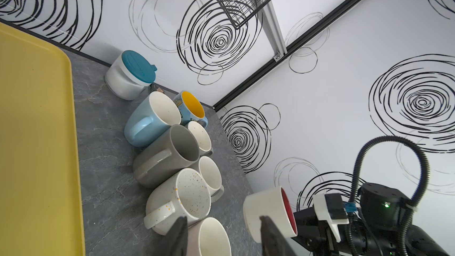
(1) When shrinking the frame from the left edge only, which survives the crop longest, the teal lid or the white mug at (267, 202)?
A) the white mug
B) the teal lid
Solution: A
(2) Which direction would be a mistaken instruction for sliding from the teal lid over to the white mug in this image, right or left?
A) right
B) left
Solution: B
